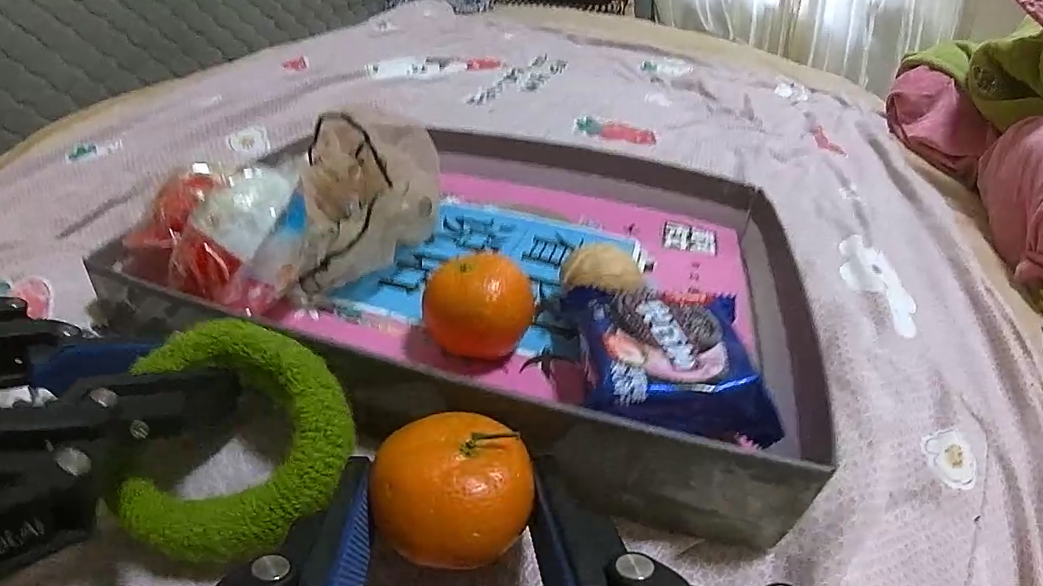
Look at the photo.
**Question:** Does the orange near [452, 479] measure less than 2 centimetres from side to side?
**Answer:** no

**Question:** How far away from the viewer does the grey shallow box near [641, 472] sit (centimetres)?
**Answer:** 12.2 centimetres

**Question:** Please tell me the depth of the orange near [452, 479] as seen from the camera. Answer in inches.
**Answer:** 3.9 inches

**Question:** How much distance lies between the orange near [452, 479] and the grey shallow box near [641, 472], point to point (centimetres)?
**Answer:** 5.3 centimetres

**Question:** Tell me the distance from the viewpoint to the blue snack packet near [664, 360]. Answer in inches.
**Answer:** 5.5 inches

